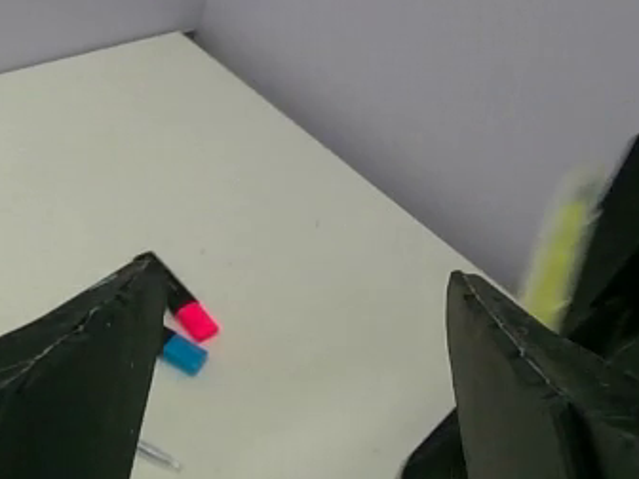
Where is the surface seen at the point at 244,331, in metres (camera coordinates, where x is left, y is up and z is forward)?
(0.069, -0.084, 0.692)

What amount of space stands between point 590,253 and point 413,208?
74.6 cm

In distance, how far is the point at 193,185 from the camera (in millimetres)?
807

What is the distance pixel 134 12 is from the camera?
0.94 meters

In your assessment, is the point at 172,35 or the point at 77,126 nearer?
the point at 77,126

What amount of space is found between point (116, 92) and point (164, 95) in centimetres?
5.7

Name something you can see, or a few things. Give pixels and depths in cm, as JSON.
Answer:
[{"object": "blue highlighter", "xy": [181, 352], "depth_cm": 63.5}]

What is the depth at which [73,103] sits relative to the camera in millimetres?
835

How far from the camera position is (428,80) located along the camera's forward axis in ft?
2.85

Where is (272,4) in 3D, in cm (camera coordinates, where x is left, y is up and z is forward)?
(6.1, 30.6, 96.0)

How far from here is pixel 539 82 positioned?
792 millimetres

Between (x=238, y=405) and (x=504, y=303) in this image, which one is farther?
(x=238, y=405)

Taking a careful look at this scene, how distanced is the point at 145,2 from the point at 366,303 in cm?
48.7

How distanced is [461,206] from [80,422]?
832mm

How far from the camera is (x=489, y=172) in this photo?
0.87 m

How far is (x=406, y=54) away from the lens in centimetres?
87.2

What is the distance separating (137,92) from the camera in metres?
0.89

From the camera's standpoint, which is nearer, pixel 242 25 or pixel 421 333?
pixel 421 333
